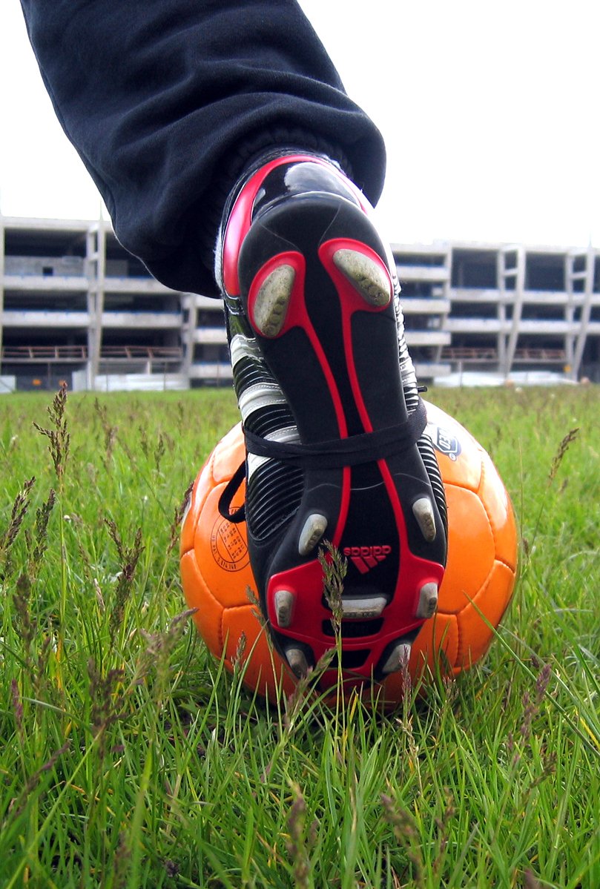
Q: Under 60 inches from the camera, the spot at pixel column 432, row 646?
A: yes
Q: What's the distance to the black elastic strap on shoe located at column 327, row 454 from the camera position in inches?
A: about 23.4 inches
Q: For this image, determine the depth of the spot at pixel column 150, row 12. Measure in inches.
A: about 27.7 inches
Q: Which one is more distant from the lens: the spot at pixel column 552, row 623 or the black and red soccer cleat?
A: the spot at pixel column 552, row 623
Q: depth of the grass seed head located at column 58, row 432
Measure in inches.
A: about 24.3 inches
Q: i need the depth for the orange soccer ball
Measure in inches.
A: about 26.5 inches
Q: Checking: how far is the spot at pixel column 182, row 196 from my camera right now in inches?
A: about 27.4 inches
